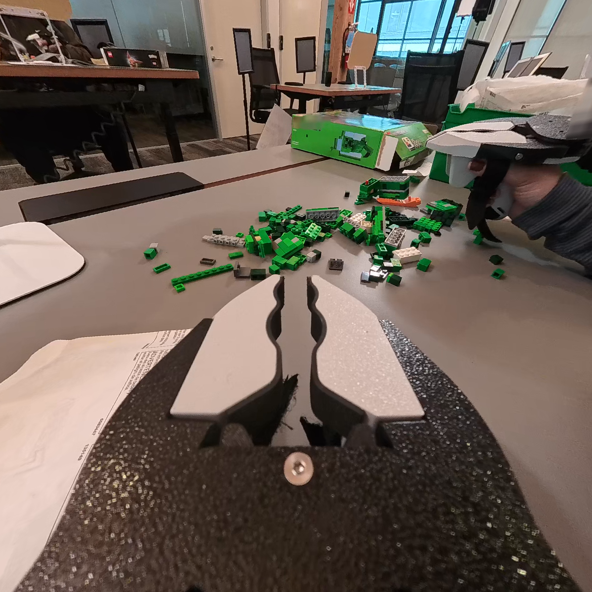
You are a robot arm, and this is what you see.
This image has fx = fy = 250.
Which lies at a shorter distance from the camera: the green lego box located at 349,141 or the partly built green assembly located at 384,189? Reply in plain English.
The partly built green assembly is closest.
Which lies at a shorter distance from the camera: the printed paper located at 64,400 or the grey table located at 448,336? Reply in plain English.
The printed paper is closest.
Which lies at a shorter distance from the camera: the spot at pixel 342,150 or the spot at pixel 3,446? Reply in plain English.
The spot at pixel 3,446 is closest.
